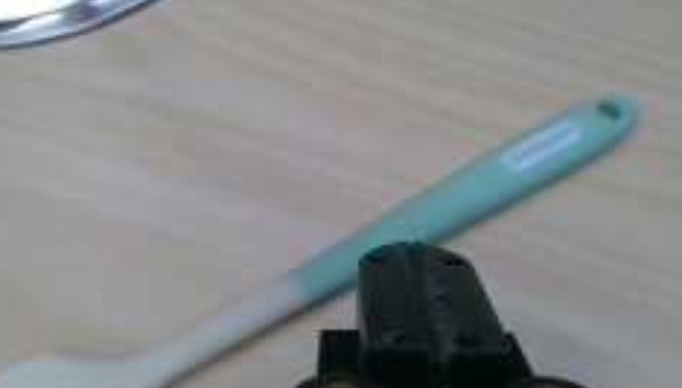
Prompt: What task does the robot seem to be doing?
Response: It seems to be positioning its gripper over the utensil, perhaps to pick it up.

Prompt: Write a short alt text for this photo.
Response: A black gripper above a utensil with a mint-green handle and a pale end, lying on a wood-grain surface.

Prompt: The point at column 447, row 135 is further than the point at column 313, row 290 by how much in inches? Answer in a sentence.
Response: Taking the point at column 313, row 290 as the reference, the point at column 447, row 135 is farther away by 1.1 inches.

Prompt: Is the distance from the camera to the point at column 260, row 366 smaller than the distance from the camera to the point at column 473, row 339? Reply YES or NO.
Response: NO

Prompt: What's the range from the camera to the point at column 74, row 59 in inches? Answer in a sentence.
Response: Looking through the camera, the point at column 74, row 59 is about 7.7 inches away.

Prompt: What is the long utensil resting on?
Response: A light wood-grain surface

